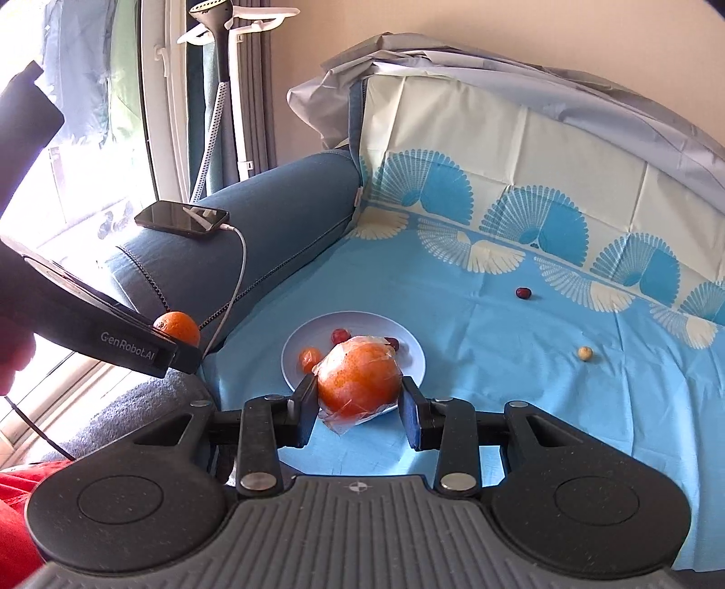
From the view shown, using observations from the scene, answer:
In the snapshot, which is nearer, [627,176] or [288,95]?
[627,176]

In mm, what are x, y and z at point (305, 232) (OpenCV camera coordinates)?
(-111, -144, 668)

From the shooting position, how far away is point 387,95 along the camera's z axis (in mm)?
736

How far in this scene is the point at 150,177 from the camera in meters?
1.02

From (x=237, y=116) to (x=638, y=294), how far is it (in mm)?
1188

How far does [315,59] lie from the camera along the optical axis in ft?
2.95

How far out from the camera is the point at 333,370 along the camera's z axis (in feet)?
0.42

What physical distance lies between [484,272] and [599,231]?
31.6 centimetres

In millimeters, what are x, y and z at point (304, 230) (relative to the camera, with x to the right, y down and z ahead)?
(-111, -147, 662)

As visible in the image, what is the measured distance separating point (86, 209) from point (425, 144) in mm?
1927

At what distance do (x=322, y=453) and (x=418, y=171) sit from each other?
2.175 ft

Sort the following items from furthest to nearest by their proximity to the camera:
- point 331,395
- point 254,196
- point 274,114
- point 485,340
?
point 274,114 → point 254,196 → point 485,340 → point 331,395

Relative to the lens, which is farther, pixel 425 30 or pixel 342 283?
pixel 425 30

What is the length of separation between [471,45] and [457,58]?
0.473ft

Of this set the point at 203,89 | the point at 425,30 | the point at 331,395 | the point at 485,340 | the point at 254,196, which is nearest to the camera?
the point at 331,395

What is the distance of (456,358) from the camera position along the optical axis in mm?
497

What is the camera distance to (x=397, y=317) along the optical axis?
0.57m

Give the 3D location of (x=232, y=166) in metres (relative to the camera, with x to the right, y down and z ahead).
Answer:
(-0.432, -0.464, 1.024)

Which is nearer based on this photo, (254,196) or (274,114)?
(254,196)

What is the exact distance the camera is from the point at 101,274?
396 millimetres

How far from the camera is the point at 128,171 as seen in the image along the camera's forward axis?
1320 millimetres

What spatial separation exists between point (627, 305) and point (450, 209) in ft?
1.61

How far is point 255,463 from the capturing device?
0.209 ft
